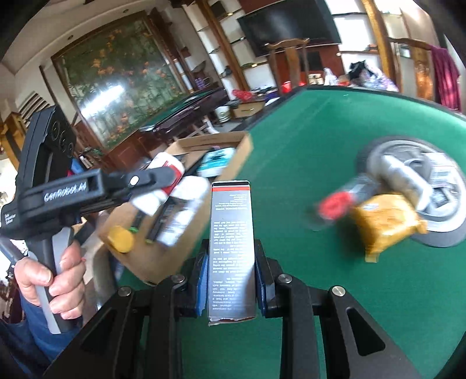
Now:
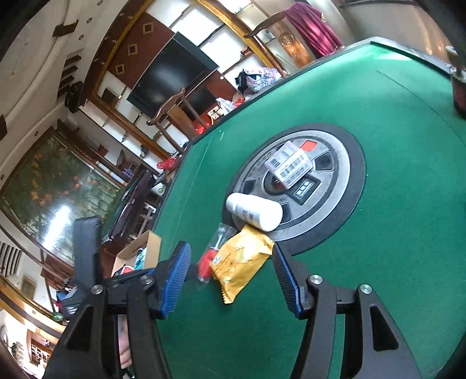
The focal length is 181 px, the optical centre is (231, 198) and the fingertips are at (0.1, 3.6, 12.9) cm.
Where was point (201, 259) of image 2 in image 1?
[329, 197]
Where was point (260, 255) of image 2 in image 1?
[414, 228]
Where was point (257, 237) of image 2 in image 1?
[410, 209]
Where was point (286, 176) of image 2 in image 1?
[433, 178]
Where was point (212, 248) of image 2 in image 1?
[347, 192]
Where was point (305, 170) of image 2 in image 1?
[442, 184]
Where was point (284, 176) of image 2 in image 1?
[432, 176]
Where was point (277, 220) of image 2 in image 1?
[423, 207]
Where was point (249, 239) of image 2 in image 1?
[405, 206]
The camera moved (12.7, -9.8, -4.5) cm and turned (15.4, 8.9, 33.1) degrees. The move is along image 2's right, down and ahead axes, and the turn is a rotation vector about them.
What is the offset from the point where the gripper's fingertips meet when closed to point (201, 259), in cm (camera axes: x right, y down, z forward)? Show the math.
Match in image 1: (329, 197)
Lens distortion: too large to triangulate
Estimated depth ≈ 25.7 cm
Right of the camera ≈ -4.4 cm
Down from the camera ≈ 9.3 cm
Offset = (right, down, depth) - fingertips = (-4.4, 9.3, 25.7) - (0.1, 3.6, 12.9) = (-4.5, 5.7, 12.8) cm
If I closed now, would that point be between the fingertips? no
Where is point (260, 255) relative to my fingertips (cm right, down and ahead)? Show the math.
Match in image 1: (414, 228)
Lens distortion: too large to triangulate
Estimated depth ≈ 18.6 cm
Right of the camera ≈ 3.1 cm
Down from the camera ≈ 6.2 cm
Offset = (right, down, depth) - fingertips = (3.1, 6.2, 18.6) - (0.1, 3.6, 12.9) = (3.0, 2.6, 5.7) cm
If I closed now, would that point be between the fingertips? no
